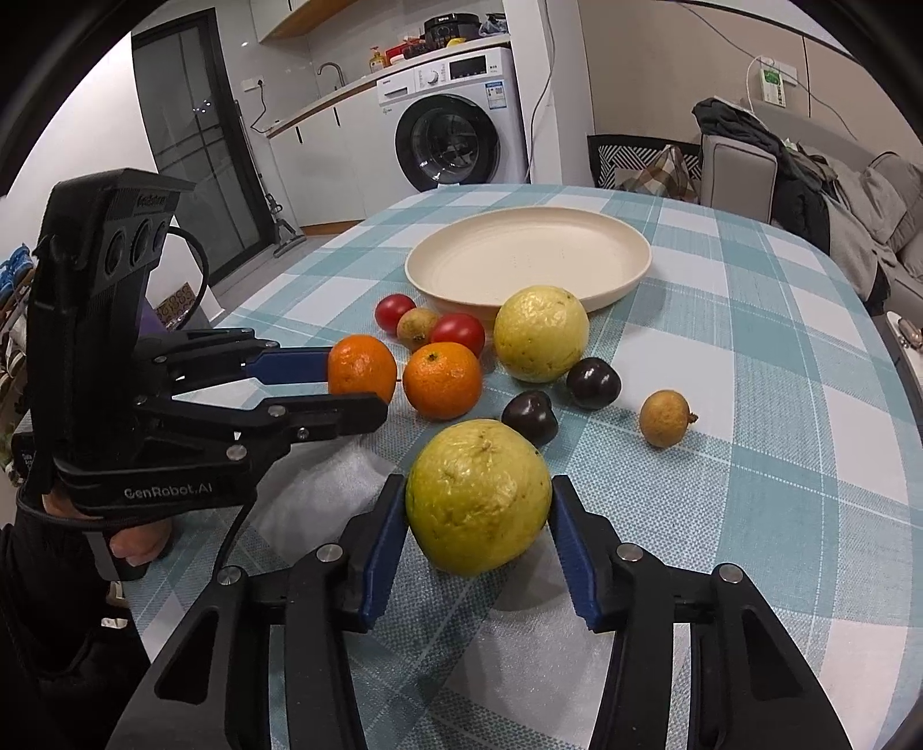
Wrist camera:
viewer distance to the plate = 12.2 inches
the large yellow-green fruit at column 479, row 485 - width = 1.9 inches
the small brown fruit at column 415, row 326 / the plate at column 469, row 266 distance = 4.8 inches
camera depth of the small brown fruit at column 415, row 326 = 8.6 inches
